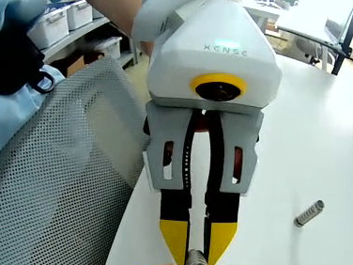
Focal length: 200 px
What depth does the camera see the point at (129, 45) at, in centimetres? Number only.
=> 218.5
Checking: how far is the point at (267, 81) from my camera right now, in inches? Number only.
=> 3.3
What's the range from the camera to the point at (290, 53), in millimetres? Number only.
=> 2413
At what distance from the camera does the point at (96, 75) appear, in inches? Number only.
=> 10.1
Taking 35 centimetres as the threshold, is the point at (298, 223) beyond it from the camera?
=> nope
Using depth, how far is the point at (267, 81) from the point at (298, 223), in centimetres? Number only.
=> 22.4
